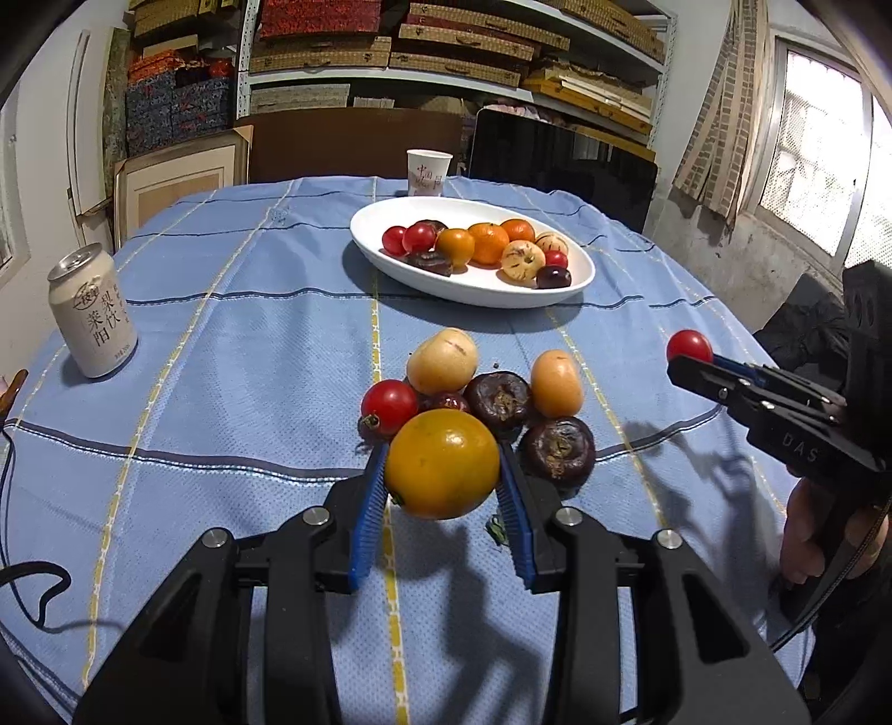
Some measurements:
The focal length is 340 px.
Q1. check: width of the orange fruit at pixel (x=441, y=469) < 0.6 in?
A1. no

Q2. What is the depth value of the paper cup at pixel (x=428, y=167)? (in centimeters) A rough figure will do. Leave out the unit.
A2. 46

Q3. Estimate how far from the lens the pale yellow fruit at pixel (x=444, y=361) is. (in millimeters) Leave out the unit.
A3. 182

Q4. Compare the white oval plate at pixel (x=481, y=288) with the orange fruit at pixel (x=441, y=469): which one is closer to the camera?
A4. orange fruit

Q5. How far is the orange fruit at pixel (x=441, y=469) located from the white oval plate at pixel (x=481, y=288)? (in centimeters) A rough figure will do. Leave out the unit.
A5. 17

